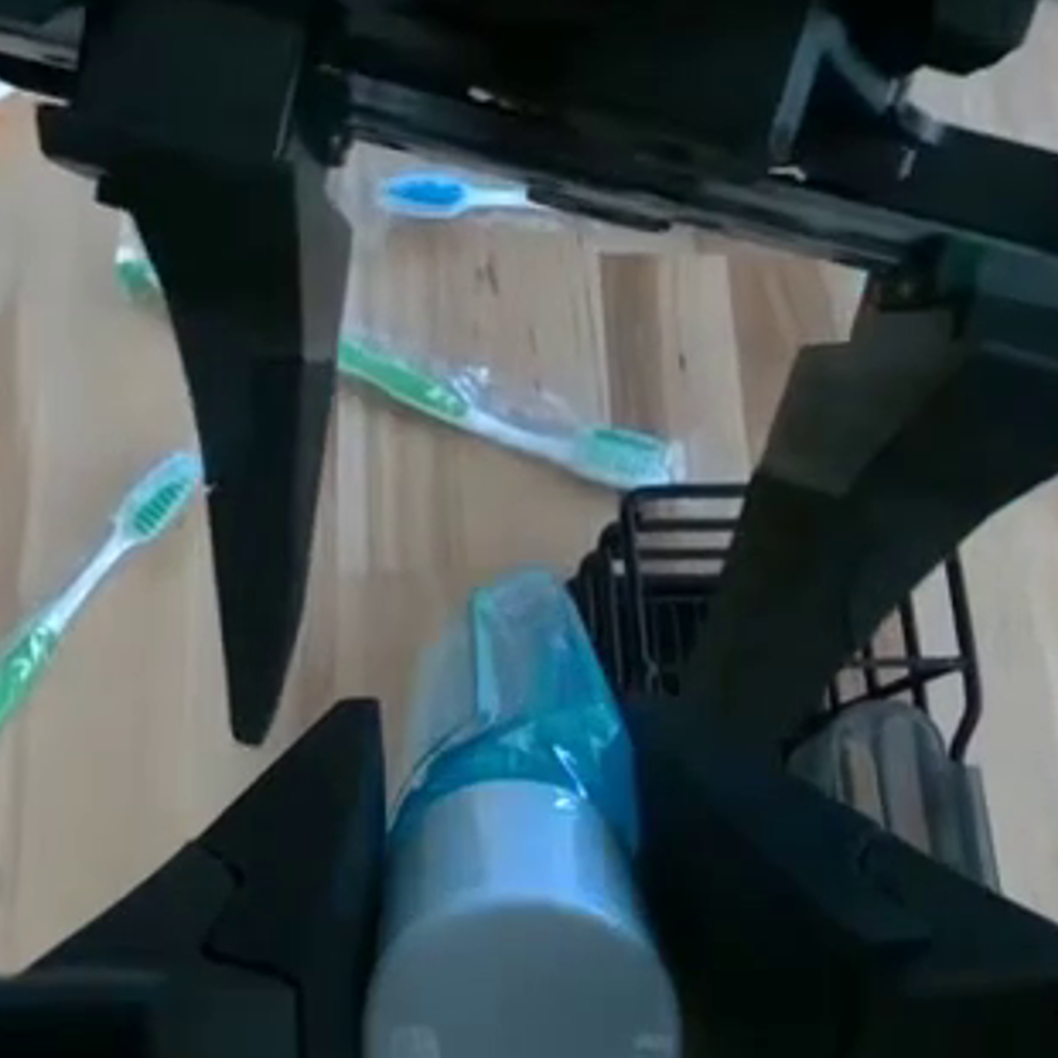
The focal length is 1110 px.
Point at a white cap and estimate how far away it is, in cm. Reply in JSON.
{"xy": [527, 1018], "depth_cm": 7.3}
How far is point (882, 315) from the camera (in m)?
0.142
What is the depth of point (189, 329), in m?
0.130
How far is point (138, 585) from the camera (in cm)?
33.0
